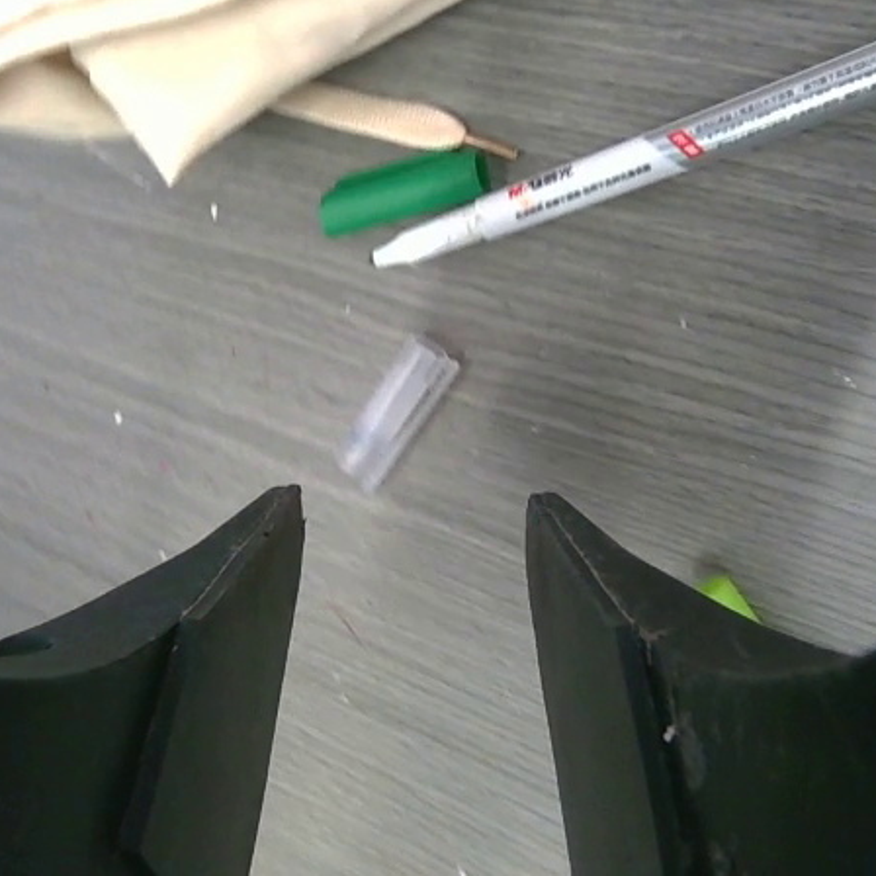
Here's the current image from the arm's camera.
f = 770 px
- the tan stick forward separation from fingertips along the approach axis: 9.2 cm
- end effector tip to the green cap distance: 7.8 cm
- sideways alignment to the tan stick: 0.7 cm to the left
